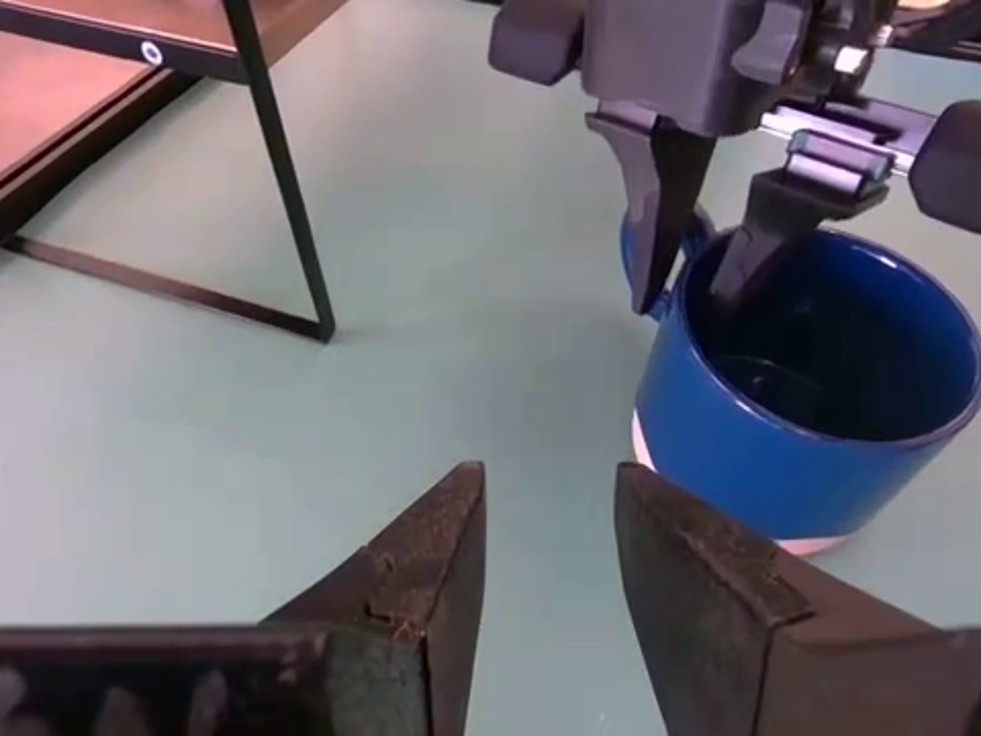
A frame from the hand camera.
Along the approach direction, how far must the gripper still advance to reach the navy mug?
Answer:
About 147 mm
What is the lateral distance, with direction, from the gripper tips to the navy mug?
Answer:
114 mm right
